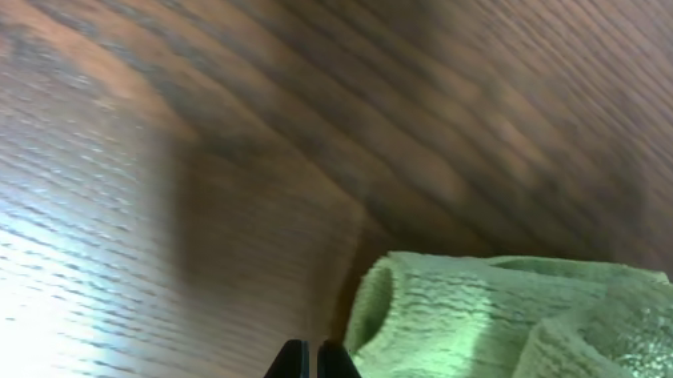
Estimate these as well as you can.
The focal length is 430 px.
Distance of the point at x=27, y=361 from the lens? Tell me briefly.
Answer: The point at x=27, y=361 has a depth from the camera of 127mm.
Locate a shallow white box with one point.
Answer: I'd need a view that shows the shallow white box, and this one doesn't.
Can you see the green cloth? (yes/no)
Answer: Yes.
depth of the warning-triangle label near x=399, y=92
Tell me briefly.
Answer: This image doesn't seem to have a warning-triangle label in it.
